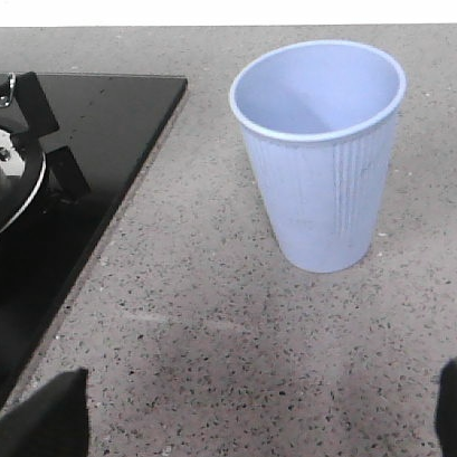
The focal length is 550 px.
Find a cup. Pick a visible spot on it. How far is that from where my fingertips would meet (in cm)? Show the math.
Where the fingertips would meet: at (268, 405), depth ≈ 11.7 cm
Cup: at (314, 105), depth ≈ 30.3 cm
Forward = object depth - fingertip depth = 30.3 - 11.7 = 18.6 cm
Right of the fingertips ≈ 2.6 cm
Down from the fingertips ≈ -11.5 cm
Straight-line distance = √(forward² + right² + down²) = √(18.6² + 2.6² + (-11.5)²) = 22.0 cm
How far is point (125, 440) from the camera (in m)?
0.266
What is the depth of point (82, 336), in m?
0.311
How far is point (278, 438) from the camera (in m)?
0.258
